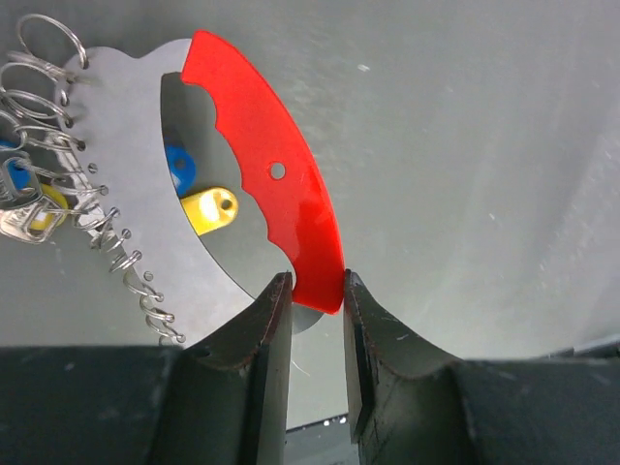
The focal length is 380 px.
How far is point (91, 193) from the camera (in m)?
0.159
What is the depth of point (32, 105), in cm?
15.2
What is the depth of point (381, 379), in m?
0.062
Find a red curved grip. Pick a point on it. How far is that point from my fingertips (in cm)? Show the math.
Where the fingertips would meet: pixel (317, 281), depth: about 14.9 cm
Red curved grip: pixel (263, 136), depth: about 12.4 cm
Ahead = object depth - fingertip depth = 12.4 - 14.9 = -2.5 cm
Right of the fingertips: about -1.8 cm
Down from the fingertips: about -5.1 cm
Total distance = sqrt(ahead^2 + right^2 + down^2) = sqrt((-2.5)^2 + (-1.8)^2 + (-5.1)^2) = 6.0 cm
